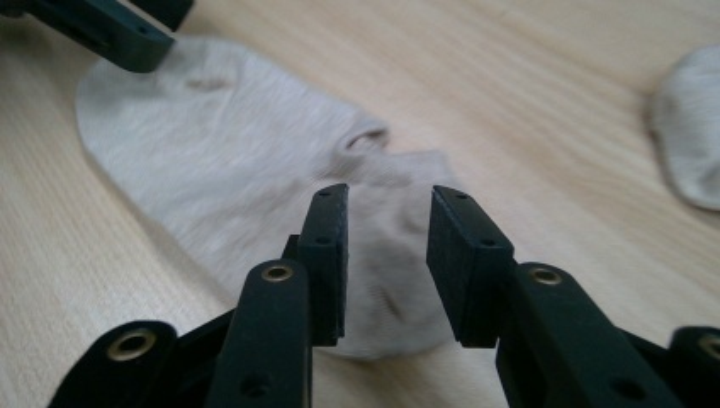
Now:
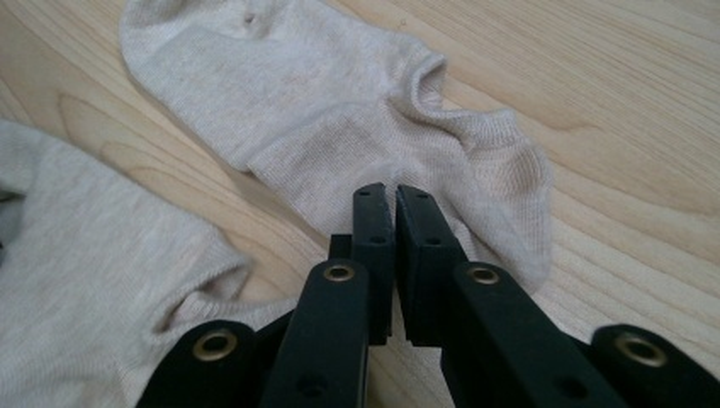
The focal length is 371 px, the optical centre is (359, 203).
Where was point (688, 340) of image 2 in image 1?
out of view
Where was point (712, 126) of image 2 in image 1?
out of view
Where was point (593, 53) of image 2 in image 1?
[675, 37]
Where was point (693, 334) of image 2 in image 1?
out of view
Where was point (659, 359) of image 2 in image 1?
on the gripper
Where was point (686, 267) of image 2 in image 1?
out of view
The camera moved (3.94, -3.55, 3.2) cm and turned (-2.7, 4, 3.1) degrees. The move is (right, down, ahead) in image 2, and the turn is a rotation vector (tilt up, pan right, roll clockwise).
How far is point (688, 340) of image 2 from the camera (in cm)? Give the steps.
Match in image 1: out of view, so can't triangulate
Depth ~ 10.3 cm
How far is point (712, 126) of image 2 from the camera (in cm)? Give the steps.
Match in image 1: out of view, so can't triangulate
Depth ~ 14.0 cm
